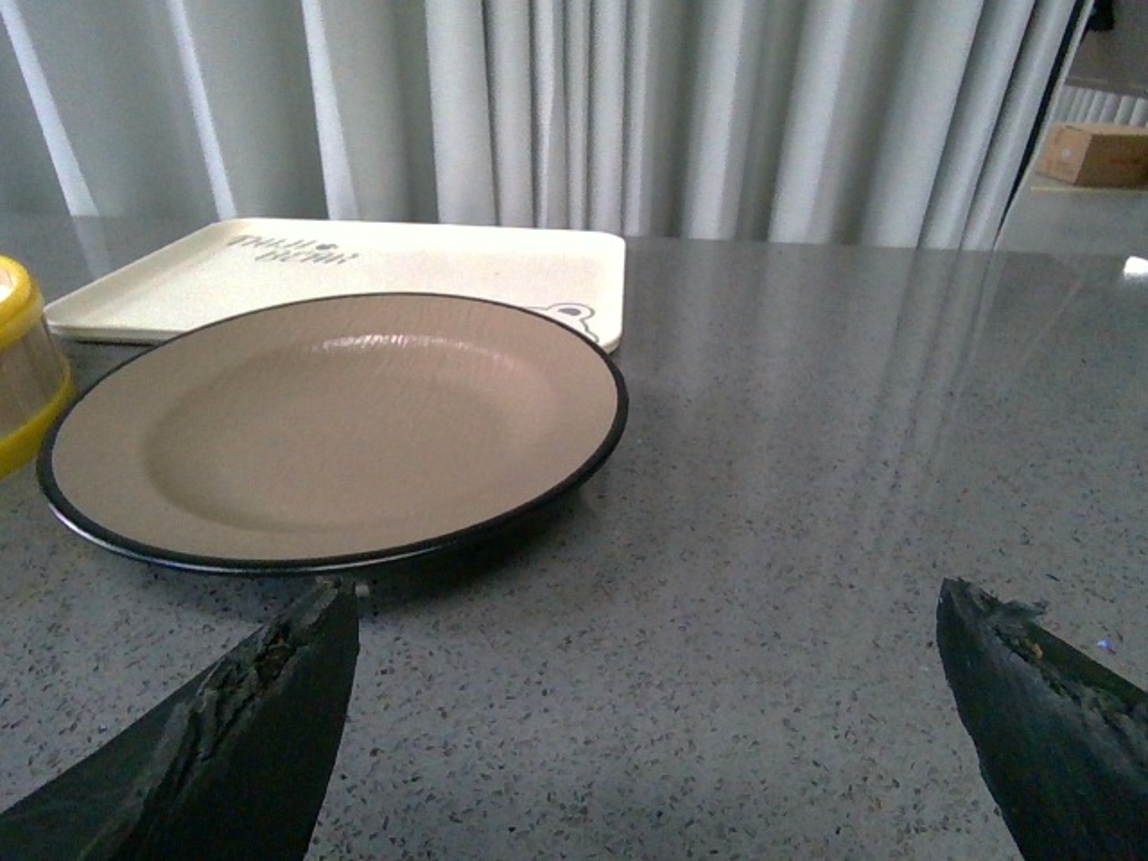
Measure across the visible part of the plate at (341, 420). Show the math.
True span ≈ 21.2 cm
Opposite edges: (39, 463), (626, 404)
Span in the image = √((626 − 39)² + (463 − 404)²) = 590 px
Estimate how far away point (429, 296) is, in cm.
38.4
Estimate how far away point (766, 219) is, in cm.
72.0
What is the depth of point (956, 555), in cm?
28.8
